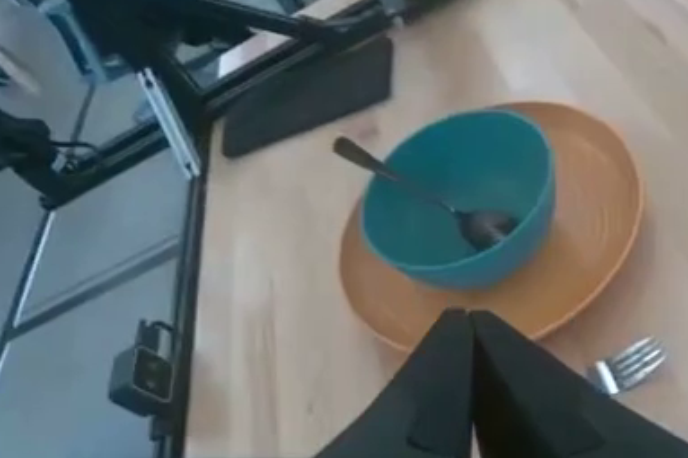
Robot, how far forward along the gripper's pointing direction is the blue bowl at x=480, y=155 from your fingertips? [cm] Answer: 39.2
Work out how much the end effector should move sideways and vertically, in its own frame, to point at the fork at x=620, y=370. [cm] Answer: right 11.8, then down 15.3
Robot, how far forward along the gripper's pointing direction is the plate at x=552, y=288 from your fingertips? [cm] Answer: 29.5
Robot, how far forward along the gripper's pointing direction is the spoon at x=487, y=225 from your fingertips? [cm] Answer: 34.6
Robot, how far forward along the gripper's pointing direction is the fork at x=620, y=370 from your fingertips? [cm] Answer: 22.8
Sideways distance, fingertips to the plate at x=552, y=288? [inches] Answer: right 3.4
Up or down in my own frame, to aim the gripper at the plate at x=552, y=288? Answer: down
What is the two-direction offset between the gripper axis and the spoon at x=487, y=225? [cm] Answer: right 4.2, then down 9.4
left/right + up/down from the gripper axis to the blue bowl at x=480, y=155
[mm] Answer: right 39, then down 47
